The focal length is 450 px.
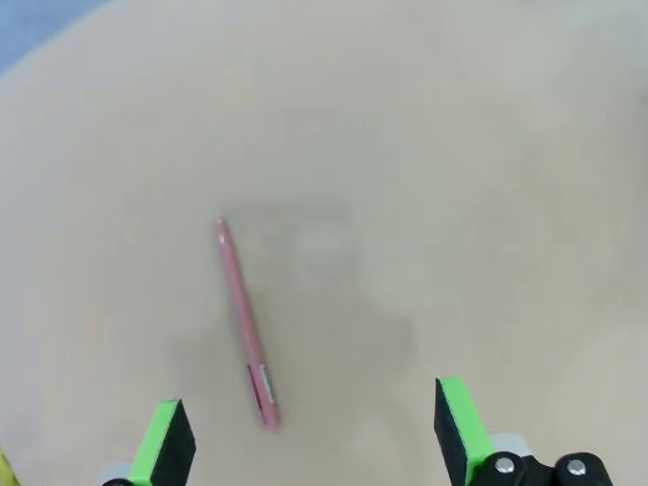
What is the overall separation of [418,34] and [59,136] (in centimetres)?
27.7

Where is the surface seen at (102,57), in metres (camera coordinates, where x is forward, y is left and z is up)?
(0.299, 0.167, 0.145)

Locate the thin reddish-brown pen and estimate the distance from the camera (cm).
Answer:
[246, 327], 28.7 cm

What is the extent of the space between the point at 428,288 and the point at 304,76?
168 millimetres

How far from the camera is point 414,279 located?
0.29 meters

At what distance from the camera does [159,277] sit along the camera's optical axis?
0.959 feet

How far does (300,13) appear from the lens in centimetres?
30.1

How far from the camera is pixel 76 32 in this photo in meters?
0.30

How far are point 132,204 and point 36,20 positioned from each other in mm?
1558

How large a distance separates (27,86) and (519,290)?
0.41 metres

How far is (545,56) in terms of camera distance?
0.992 feet

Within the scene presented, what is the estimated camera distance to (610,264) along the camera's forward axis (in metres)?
0.30

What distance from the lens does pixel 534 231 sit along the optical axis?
0.30 metres

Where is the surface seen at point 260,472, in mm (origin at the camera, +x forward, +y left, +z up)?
(287, 44, -162)

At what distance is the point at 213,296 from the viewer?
11.50 inches
